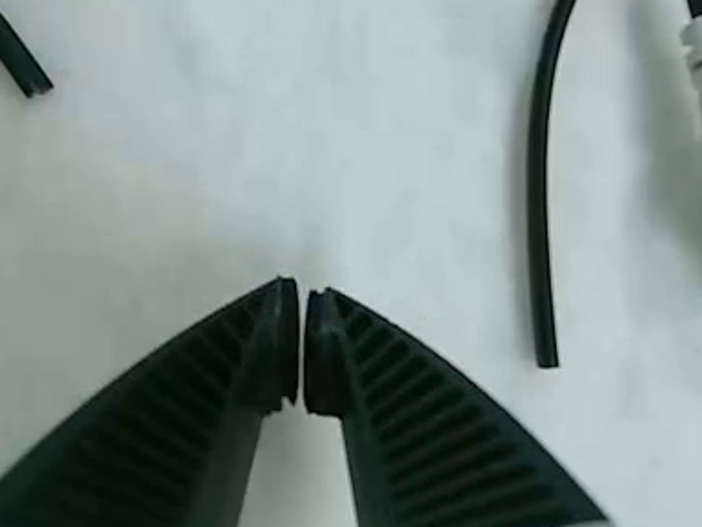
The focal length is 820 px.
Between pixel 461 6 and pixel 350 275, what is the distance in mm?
50

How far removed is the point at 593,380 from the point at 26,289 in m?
0.096

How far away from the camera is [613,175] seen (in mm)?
138

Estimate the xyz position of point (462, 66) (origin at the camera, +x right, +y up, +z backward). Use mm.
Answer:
(19, 34, -139)

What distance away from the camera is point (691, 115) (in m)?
0.139

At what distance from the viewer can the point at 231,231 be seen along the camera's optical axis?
13.9 centimetres

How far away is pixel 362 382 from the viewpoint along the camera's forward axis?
112mm

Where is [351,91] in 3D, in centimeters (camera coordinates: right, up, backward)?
(0.0, 2.9, -13.9)

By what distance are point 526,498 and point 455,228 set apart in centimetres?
5.7

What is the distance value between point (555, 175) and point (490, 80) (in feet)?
0.064

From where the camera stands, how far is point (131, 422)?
101 mm

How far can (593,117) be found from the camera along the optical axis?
5.33 inches

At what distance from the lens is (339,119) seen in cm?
13.9

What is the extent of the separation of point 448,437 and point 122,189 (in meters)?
0.072

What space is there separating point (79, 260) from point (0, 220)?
1.5cm

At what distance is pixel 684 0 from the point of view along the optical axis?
13.8 cm

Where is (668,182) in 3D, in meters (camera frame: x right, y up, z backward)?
(0.053, 0.014, -0.138)

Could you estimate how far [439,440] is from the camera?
10.1 centimetres
